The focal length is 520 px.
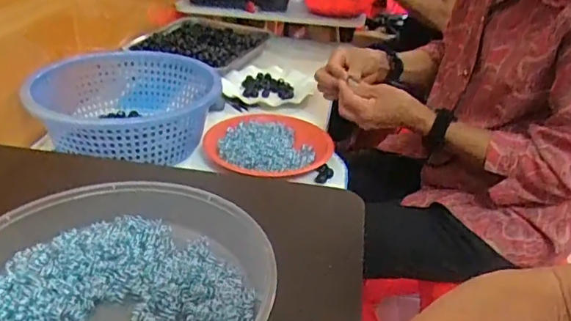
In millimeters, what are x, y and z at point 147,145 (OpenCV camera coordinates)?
(-190, -21, 712)

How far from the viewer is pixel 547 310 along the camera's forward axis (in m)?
0.317

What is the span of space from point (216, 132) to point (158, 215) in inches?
14.68

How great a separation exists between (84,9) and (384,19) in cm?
104.3

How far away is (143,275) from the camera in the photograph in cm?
41.0

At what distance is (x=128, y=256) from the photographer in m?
0.425

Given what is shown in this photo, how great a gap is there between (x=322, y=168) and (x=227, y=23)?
737mm

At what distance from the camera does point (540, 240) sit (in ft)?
2.547

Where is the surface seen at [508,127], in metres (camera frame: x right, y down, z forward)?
(0.329, -0.049, 0.764)

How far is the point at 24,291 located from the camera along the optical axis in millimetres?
383

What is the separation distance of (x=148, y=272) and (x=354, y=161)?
637 millimetres

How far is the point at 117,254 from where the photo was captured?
0.427 metres

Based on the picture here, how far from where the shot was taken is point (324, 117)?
1019 mm

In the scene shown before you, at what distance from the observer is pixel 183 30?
4.259 feet

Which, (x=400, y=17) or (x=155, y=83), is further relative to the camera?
(x=400, y=17)

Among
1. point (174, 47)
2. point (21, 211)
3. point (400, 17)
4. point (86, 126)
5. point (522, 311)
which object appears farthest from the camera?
point (400, 17)

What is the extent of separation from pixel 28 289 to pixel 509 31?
620 mm

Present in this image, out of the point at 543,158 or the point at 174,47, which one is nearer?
the point at 543,158

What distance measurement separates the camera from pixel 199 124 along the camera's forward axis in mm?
770

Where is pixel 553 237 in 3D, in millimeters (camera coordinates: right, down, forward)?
(404, 115, 779)

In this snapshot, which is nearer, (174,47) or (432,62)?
(432,62)

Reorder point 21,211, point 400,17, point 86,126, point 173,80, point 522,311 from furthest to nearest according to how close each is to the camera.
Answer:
point 400,17
point 173,80
point 86,126
point 21,211
point 522,311

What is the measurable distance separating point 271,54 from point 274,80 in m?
0.320
